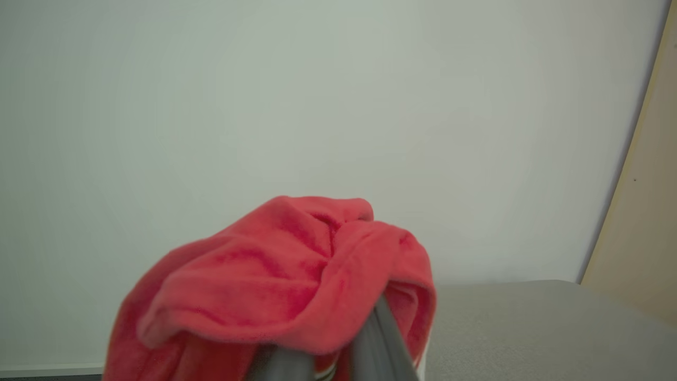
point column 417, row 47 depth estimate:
0.60 m
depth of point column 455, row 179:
0.73 m
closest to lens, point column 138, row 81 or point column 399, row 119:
Point column 138, row 81
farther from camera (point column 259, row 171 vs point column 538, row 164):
Point column 538, row 164
